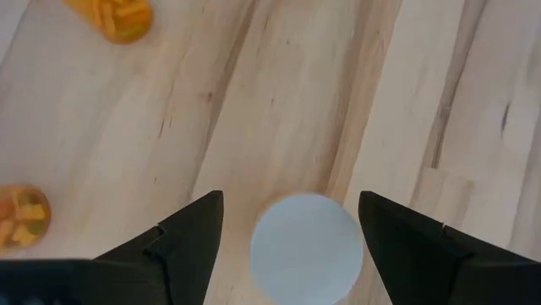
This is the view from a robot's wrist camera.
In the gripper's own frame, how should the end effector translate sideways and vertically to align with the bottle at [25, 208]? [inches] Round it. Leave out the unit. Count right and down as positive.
[-6, 1]
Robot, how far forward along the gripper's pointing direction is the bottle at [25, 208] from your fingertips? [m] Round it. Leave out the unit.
0.04
